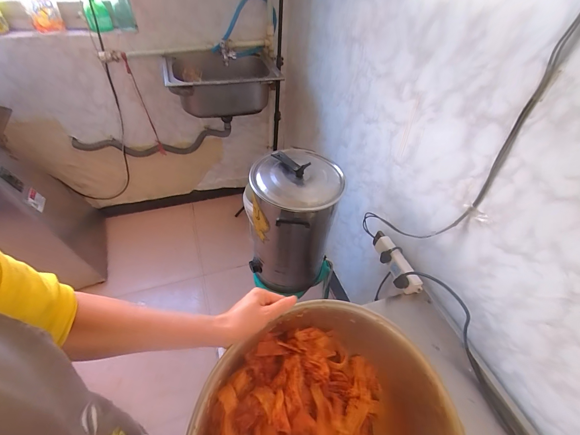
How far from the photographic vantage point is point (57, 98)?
1.208 metres

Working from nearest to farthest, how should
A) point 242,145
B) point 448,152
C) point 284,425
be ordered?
point 284,425
point 448,152
point 242,145

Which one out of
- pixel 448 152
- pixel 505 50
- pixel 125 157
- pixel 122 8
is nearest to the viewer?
pixel 505 50

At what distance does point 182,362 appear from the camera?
119.5 centimetres

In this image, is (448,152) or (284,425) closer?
(284,425)

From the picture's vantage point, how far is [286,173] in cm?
72.1

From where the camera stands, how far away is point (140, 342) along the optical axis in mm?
345

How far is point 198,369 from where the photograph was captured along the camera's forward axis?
46.96 inches

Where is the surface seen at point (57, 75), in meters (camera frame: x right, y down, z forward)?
(-0.942, -0.575, 1.148)

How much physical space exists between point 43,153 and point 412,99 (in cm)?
157.7

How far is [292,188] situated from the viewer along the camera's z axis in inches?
27.16

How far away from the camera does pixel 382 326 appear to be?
0.459 meters

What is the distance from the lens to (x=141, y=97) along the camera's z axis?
4.230 ft

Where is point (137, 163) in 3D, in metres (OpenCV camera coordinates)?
(-0.832, -0.294, 1.545)

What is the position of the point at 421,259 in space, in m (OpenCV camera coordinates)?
(0.352, 0.113, 0.760)

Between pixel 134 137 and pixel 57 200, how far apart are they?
0.492 meters

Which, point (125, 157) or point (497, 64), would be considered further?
point (125, 157)

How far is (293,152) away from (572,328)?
0.666 m

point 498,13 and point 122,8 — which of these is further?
point 122,8

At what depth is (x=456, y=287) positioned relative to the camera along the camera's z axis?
67.5 cm

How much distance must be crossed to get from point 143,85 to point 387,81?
1.067 m

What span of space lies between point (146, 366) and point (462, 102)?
1.379 m

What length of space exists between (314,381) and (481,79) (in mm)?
599
